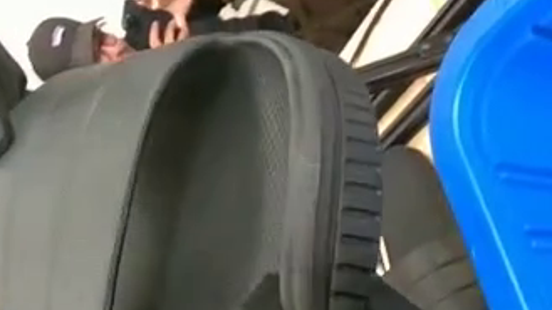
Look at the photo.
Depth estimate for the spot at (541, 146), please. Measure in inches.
8.7
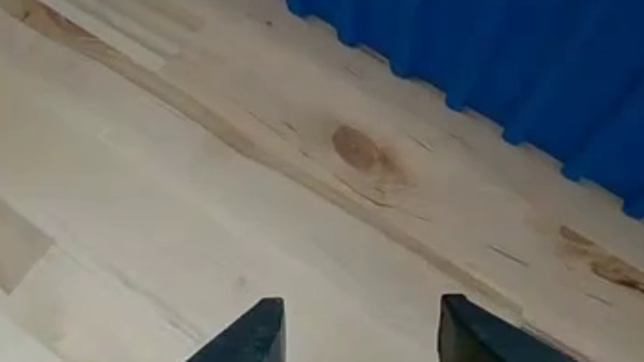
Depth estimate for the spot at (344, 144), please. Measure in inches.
11.4
